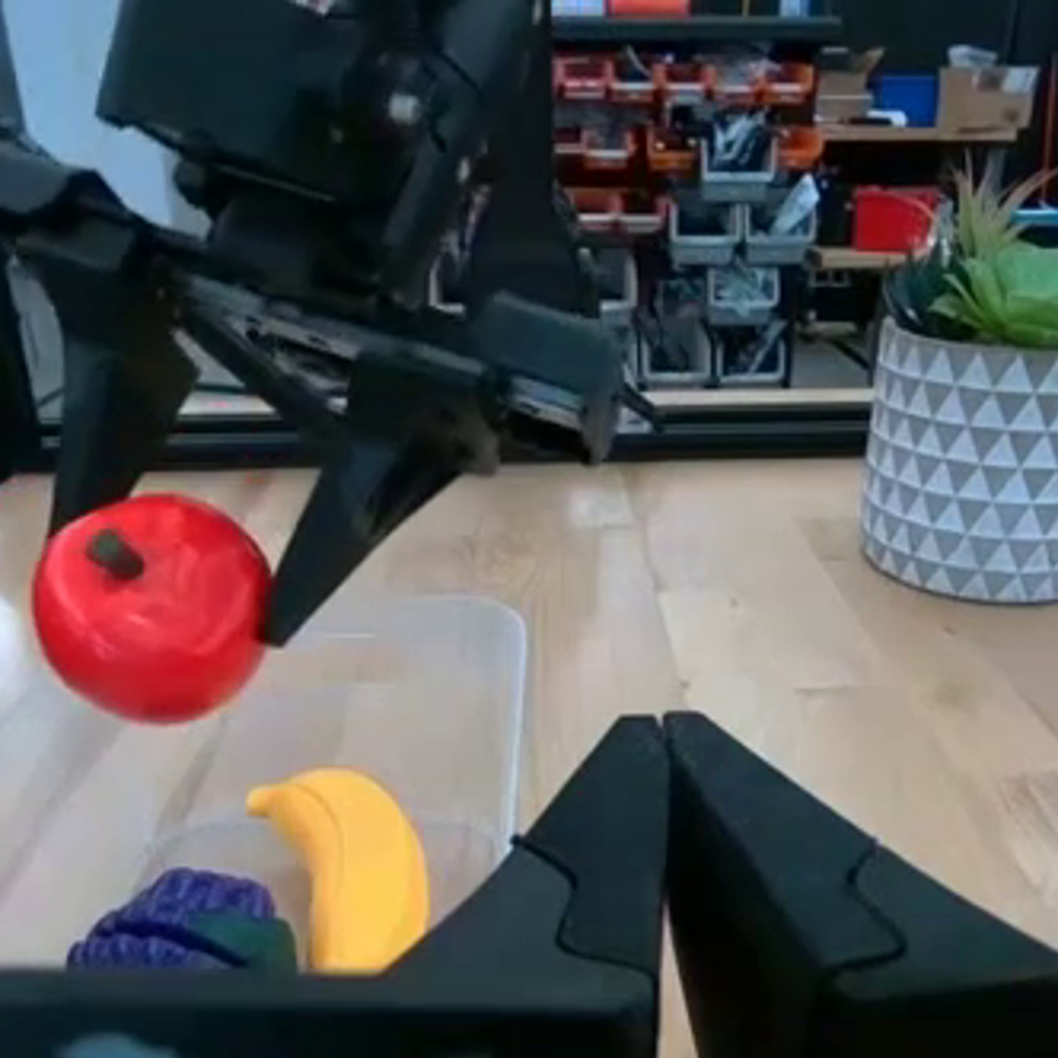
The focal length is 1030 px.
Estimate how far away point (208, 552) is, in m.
0.25
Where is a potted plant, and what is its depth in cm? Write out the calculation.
Position in the image: (1021, 336)
Edge pixels: (982, 597), (1035, 251)
Span in pixels = √((1035 - 982)² + (597 - 251)²) = 350 px
Actual span ≈ 16.3 cm
Distance from the camera = focal length × actual span / span in pixels = 1030 × 16.3 / 350 = 48.0 cm
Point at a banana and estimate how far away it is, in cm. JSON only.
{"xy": [336, 814], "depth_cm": 30.7}
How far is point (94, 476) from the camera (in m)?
0.27
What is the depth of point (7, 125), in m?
0.61
